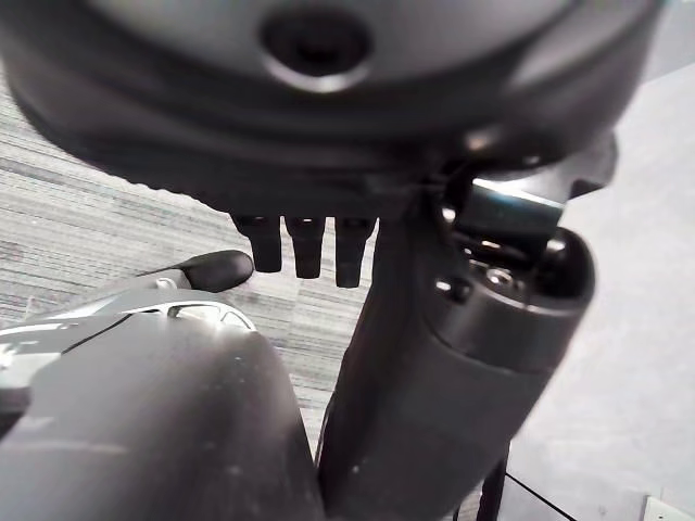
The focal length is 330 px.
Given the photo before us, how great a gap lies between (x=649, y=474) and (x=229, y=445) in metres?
0.799

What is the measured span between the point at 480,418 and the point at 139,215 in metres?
0.667

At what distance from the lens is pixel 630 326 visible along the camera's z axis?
0.636m

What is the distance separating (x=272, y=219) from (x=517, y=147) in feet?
0.281

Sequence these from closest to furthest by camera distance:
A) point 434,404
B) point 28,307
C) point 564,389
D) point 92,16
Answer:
point 92,16, point 434,404, point 28,307, point 564,389

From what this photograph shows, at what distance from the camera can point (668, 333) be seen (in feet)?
1.890

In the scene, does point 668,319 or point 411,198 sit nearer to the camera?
point 411,198

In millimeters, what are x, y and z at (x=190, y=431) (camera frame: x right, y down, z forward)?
(-31, 31, 64)

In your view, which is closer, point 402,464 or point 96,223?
point 402,464

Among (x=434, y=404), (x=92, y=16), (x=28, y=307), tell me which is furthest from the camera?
(x=28, y=307)

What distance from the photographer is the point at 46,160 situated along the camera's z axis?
54.1 centimetres

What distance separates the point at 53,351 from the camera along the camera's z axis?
0.345 ft

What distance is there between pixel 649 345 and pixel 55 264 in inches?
41.13

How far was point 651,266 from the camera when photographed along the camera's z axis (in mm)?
621

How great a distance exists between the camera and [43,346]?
107mm

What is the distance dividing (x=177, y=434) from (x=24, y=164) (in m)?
0.710

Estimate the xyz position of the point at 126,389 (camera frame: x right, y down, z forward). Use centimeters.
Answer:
(-5.0, 2.6, 7.4)

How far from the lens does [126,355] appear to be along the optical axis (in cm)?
10.0

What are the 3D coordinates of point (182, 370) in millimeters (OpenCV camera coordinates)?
(-44, 26, 88)

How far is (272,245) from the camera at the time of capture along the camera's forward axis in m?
0.150

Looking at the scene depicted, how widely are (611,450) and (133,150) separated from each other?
2.793 ft

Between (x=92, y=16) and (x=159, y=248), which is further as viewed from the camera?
(x=159, y=248)

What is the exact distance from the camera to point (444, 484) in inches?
2.79
